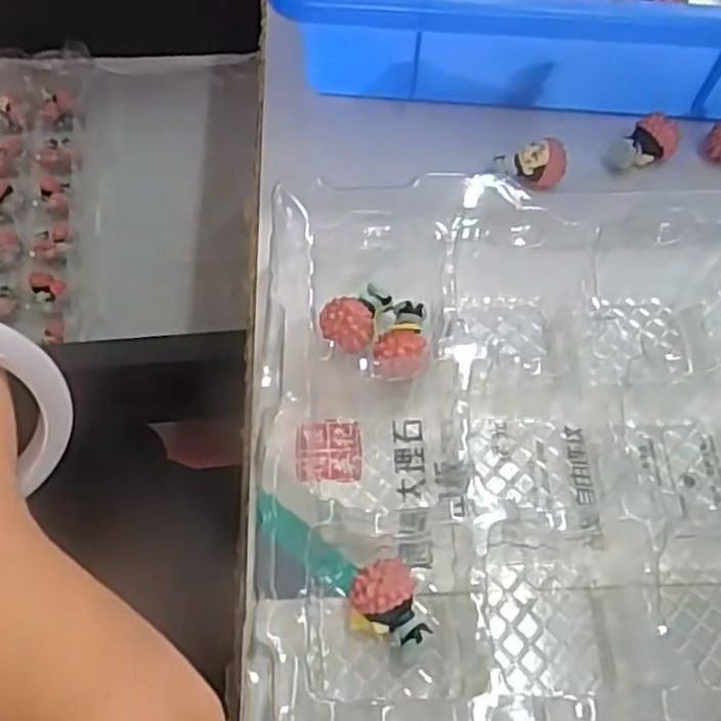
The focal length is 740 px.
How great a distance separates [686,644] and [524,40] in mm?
224

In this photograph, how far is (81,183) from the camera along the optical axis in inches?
26.40

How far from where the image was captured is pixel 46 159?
672mm

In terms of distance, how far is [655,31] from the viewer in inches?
11.25

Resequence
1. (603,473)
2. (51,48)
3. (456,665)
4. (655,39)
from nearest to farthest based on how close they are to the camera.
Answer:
(456,665), (603,473), (655,39), (51,48)

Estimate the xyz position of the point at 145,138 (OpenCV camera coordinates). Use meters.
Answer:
(-0.206, -0.213, 0.716)

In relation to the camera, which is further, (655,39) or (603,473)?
(655,39)

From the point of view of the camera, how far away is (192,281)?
639 mm

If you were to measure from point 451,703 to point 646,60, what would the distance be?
0.25m

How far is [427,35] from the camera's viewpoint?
0.958 feet

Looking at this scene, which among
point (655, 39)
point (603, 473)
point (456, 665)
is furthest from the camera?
point (655, 39)

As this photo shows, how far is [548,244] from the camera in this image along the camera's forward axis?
0.30 metres

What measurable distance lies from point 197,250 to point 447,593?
1.561ft

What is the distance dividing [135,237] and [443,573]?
498 millimetres

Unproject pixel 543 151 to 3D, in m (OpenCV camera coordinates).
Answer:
(0.075, -0.086, 0.305)

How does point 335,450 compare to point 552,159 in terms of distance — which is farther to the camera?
point 552,159

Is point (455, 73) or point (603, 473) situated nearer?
point (603, 473)

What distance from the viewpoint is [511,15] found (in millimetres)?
280

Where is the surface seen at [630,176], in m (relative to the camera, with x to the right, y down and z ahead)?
(0.115, -0.078, 0.316)

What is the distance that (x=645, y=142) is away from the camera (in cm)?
31.6

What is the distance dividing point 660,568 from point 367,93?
0.758ft

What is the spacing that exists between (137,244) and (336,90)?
36.2cm

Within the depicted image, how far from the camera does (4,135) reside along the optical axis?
0.70 metres
